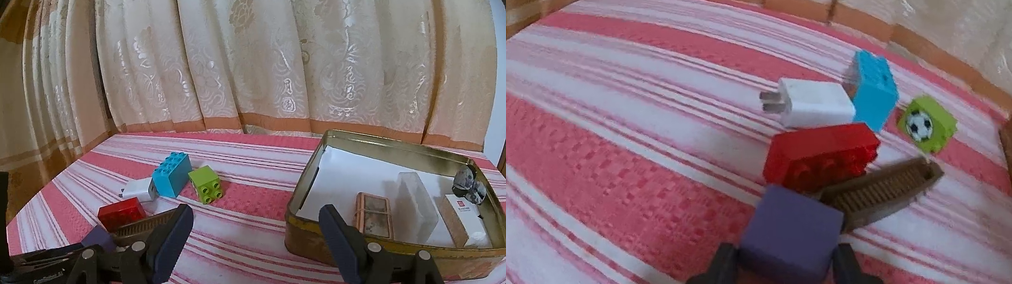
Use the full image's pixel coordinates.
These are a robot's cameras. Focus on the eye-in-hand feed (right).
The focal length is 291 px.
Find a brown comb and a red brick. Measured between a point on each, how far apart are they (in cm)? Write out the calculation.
Brown comb: pixel (881, 192), depth ~ 15.9 cm
Red brick: pixel (824, 157), depth ~ 14.4 cm
Offset across the image ~ 4.0 cm
Depth offset = 15.9 - 14.4 = 1.5 cm
Total distance = sqrt(offset across the image**2 + depth offset**2) = sqrt(4.0**2 + 1.5**2) = 4.3 cm
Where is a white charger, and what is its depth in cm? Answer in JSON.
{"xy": [814, 102], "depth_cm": 18.6}
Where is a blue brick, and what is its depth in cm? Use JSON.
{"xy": [874, 90], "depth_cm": 19.7}
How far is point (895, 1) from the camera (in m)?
0.317
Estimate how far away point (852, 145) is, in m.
0.151
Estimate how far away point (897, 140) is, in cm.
22.5
